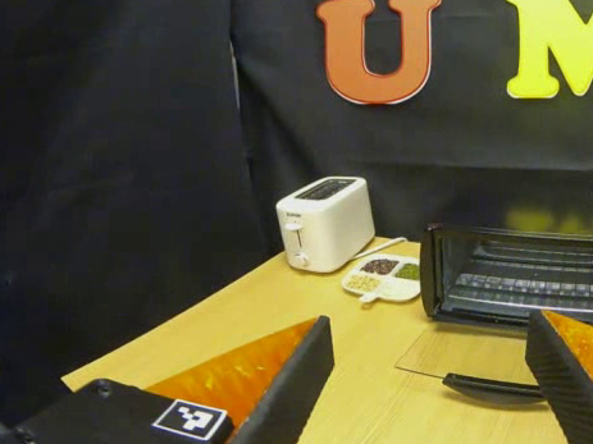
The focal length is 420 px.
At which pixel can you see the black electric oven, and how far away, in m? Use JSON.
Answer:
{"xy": [539, 270], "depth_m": 0.568}

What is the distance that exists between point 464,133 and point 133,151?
71.5cm

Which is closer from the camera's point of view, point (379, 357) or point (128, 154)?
point (379, 357)

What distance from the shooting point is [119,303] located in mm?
917

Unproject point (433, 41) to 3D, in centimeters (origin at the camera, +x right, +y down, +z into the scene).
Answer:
(26.3, -41.6, 71.9)

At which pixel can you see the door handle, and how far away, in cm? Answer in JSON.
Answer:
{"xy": [495, 385], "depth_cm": 38.5}

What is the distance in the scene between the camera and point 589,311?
443 mm

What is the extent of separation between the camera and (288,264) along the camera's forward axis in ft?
2.777

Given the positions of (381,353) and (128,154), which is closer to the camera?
(381,353)

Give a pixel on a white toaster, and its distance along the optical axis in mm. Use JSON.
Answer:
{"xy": [324, 222], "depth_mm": 729}

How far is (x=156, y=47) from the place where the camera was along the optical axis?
2.643 feet

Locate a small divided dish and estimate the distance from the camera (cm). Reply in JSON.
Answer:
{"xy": [382, 277], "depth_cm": 70.6}

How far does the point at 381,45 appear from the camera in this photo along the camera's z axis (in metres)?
0.785

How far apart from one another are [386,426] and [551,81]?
718 mm

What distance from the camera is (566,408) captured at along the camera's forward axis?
9.0 centimetres

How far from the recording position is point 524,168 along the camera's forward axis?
703 mm

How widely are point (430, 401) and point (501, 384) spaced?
3.51 inches

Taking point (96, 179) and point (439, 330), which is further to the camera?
point (96, 179)

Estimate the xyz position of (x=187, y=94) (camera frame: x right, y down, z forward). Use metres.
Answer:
(-0.268, -0.313, 0.888)

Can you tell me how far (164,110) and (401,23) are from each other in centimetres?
56.7

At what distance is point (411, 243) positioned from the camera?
34.02 inches
